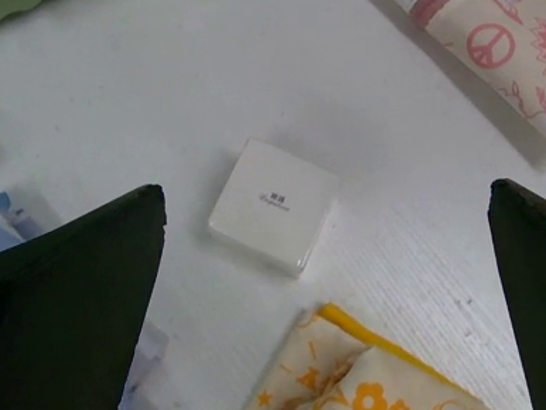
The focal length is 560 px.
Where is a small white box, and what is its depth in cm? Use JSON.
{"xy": [272, 205], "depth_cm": 30.0}
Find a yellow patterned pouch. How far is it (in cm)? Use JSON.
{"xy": [374, 402], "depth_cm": 25.8}
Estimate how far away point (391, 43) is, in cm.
39.9
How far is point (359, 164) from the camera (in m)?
0.36
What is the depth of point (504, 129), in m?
0.39
